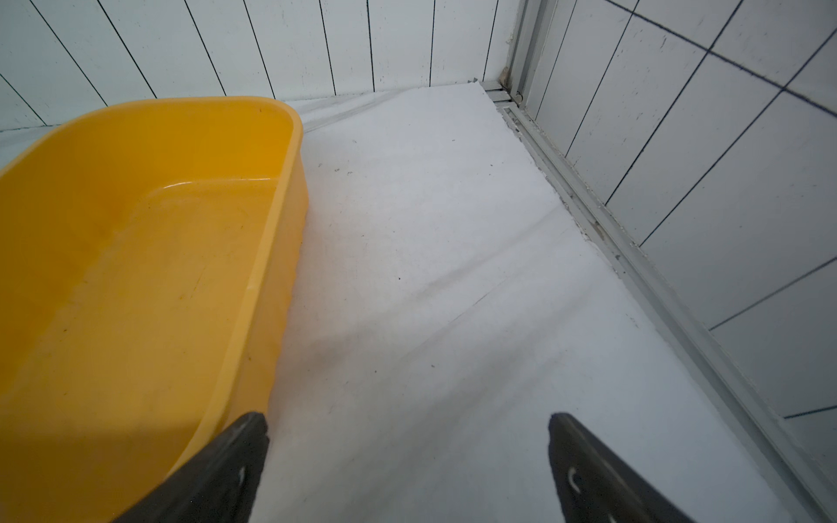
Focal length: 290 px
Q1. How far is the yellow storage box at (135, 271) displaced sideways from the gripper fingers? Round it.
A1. 7 inches to the left

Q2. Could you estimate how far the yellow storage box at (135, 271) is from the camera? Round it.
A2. around 8 inches

